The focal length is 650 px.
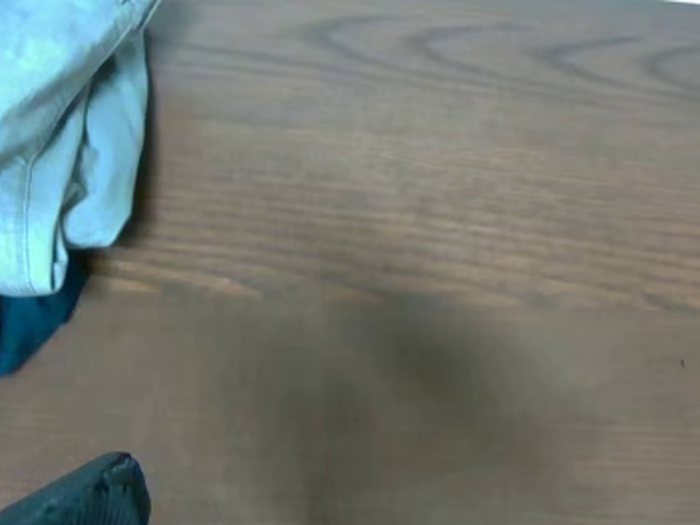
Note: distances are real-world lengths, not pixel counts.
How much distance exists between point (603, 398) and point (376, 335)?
0.14 metres

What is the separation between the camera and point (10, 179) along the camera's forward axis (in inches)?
14.13

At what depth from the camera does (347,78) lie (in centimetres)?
50.9

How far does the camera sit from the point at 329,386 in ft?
1.20

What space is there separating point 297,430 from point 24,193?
184 millimetres

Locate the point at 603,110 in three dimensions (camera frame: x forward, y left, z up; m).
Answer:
(0.490, -0.202, 0.122)

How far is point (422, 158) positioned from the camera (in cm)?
46.1

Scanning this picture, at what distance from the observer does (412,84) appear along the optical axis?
1.656ft

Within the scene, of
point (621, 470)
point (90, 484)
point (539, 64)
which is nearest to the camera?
point (90, 484)

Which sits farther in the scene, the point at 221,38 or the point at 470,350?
the point at 221,38

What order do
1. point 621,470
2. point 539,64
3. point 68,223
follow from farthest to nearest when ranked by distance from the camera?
point 539,64
point 68,223
point 621,470

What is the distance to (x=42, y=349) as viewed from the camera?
0.38 metres

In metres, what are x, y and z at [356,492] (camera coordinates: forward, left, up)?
(0.332, -0.005, -0.116)

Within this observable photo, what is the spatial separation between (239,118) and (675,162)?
32.6 cm

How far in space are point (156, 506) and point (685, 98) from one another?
48.0 centimetres

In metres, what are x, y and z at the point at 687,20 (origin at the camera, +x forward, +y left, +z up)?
(0.559, -0.314, 0.227)

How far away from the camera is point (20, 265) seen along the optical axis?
33.8cm

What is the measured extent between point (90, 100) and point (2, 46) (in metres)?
0.05

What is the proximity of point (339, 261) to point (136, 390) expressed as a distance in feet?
0.44

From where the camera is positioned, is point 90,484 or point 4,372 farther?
point 4,372

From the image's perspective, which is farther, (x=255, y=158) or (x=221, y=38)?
(x=221, y=38)

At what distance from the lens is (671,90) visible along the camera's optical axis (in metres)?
0.51

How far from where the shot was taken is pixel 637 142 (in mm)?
471
